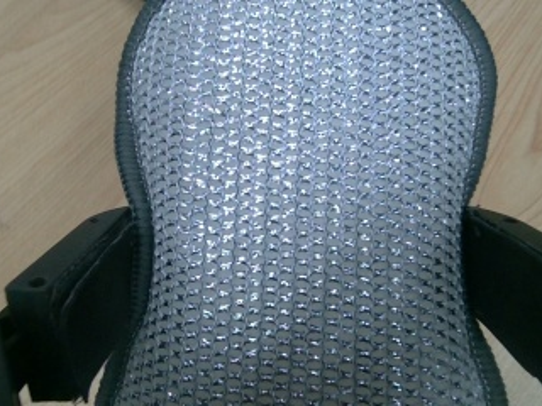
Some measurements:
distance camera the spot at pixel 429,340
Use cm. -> 7.9
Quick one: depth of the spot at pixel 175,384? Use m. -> 0.076
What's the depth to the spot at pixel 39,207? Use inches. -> 6.8
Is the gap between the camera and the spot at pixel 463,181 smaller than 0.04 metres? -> Nope.
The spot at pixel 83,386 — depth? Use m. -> 0.064
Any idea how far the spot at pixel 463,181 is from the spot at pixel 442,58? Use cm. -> 2.9
